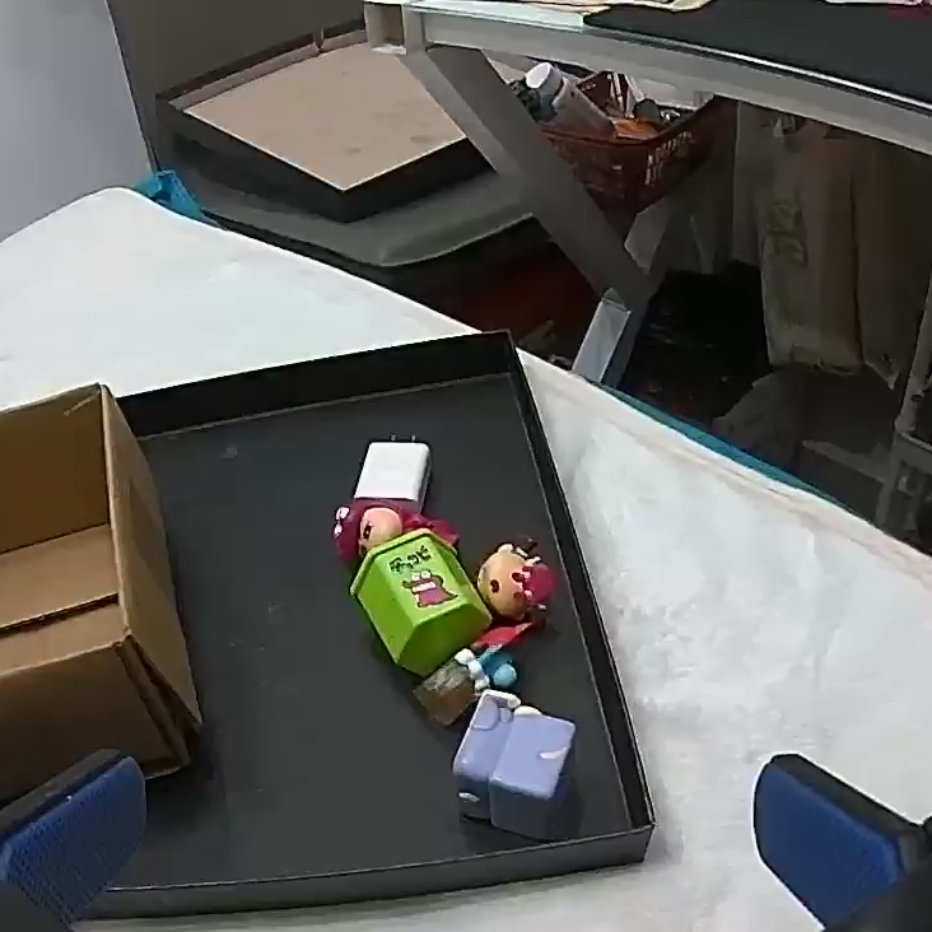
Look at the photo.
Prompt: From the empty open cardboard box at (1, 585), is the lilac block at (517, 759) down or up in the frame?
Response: Down.

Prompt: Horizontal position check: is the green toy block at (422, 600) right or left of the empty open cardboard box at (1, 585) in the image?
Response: Right.

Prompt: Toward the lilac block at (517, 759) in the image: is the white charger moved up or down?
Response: Down.

